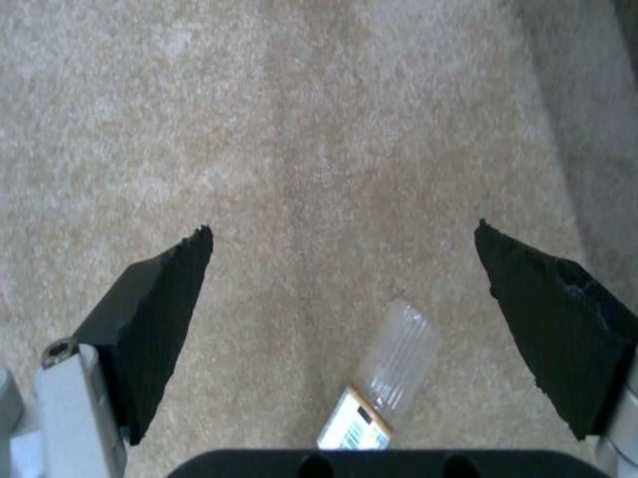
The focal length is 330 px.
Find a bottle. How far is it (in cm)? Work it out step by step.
Location: (371, 409)
Edge pixels: (356, 371), (412, 401)
Span in pixels = sqrt((412 - 356)^2 + (401 - 371)^2) = 64 px
True span: about 5.7 cm
Distance from the camera = focal length * true span / span in pixels = 330 * 5.7 / 64 = 29.4 cm
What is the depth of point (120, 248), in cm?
33.2
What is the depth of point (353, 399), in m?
0.28
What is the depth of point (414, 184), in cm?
36.0
